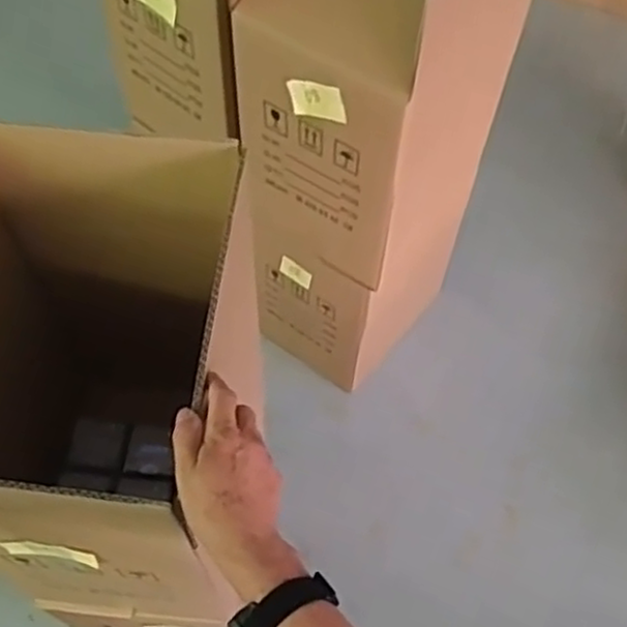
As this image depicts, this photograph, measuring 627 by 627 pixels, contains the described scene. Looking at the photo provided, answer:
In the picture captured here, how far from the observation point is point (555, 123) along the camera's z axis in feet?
7.058

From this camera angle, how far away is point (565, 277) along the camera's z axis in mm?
1931

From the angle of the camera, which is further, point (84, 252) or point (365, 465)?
point (365, 465)

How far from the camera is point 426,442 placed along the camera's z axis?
1.683 m

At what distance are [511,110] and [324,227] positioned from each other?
42.54 inches

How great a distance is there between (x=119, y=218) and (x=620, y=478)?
4.194ft

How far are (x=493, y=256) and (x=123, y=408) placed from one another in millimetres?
1174

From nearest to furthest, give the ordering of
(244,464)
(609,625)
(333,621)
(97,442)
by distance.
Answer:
(333,621) < (244,464) < (97,442) < (609,625)

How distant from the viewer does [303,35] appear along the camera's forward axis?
111.0 centimetres

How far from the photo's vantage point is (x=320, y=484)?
163.8 centimetres

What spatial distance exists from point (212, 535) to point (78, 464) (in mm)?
602

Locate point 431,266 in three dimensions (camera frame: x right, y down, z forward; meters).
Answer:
(0.259, -0.094, 1.691)

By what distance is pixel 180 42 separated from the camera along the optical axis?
1295mm

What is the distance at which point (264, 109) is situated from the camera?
1.205 m

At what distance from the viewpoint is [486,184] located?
6.743 ft

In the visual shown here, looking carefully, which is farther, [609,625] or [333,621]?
[609,625]

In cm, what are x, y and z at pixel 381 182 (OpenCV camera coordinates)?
(9.8, -18.5, 114.1)

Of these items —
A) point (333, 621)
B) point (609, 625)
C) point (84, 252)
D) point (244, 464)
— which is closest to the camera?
point (333, 621)

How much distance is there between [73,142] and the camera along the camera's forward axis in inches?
31.38

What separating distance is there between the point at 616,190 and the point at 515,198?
0.284 m

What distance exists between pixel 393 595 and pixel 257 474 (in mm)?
1176

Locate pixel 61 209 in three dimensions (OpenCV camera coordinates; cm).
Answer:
(-27.8, -11.0, 84.4)

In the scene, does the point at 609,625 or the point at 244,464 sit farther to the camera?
the point at 609,625
